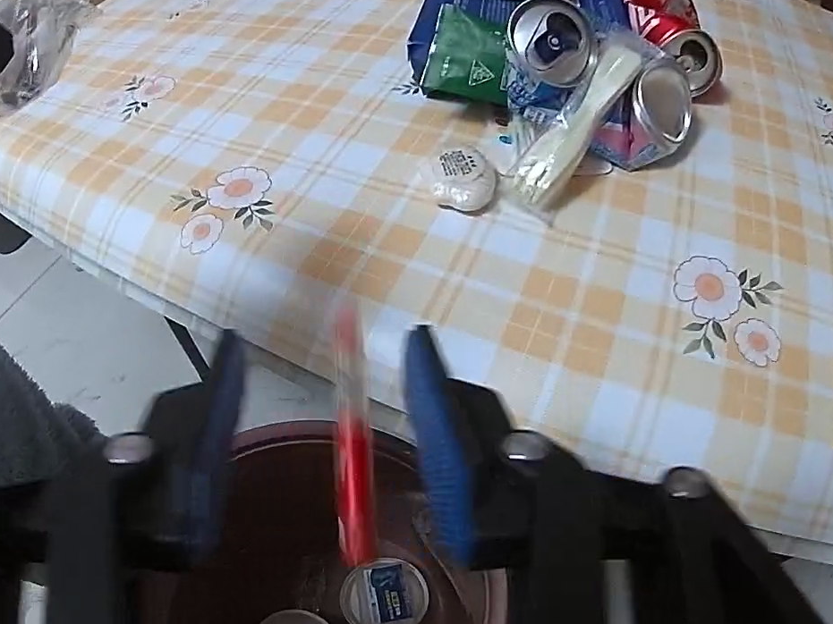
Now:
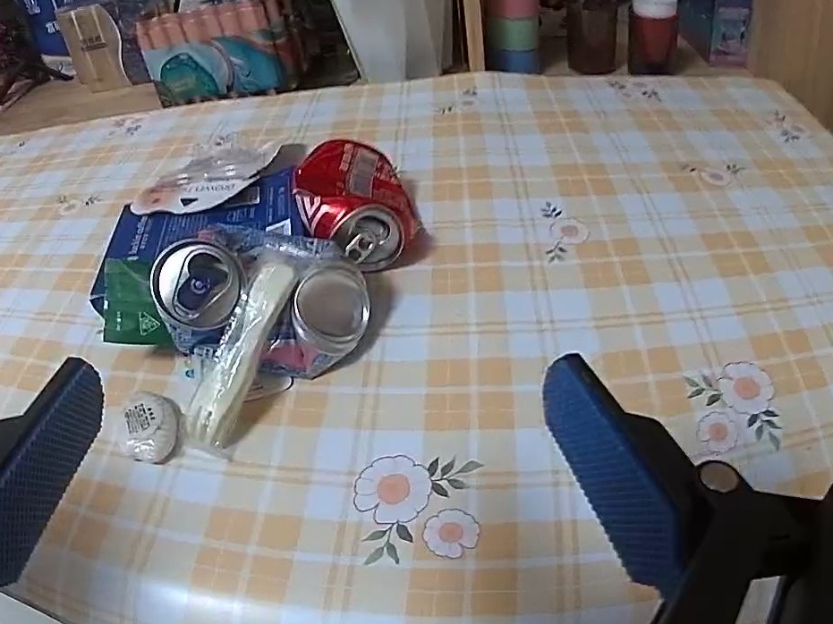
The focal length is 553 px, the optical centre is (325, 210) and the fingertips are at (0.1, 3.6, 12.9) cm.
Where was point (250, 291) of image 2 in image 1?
[599, 64]
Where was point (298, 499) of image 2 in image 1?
[621, 275]
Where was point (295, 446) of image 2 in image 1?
[617, 225]
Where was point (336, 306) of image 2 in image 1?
[668, 105]
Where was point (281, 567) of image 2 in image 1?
[602, 339]
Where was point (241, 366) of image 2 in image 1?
[580, 133]
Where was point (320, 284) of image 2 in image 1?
[660, 79]
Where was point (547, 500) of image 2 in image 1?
[831, 338]
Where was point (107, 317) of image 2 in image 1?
[431, 63]
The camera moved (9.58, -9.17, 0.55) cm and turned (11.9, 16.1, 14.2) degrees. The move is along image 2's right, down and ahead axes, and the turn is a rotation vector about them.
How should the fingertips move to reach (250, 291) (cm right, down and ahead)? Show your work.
Same point in image 1: (599, 64)
Lens distortion: too large to triangulate
Depth: about 31.0 cm
Right of the camera = (x - centre x) * depth / focal length = (250 - 325) * 31.0 / 553 = -4.2 cm
Down from the camera = (y - centre y) * depth / focal length = (291 - 210) * 31.0 / 553 = 4.5 cm
Offset = (right, down, depth) - fingertips = (-4.2, 4.5, 31.0) - (0.1, 3.6, 12.9) = (-4.3, 0.9, 18.1) cm
Would closing now pinch that exact spot? no
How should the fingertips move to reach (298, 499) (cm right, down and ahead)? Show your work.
Same point in image 1: (621, 275)
Lens distortion: too large to triangulate
Depth: about 25.3 cm
Right of the camera: about -1.4 cm
Down from the camera: about 14.7 cm
Offset = (right, down, depth) - fingertips = (-1.4, 14.7, 25.3) - (0.1, 3.6, 12.9) = (-1.5, 11.1, 12.4) cm
Would closing now pinch that exact spot? no
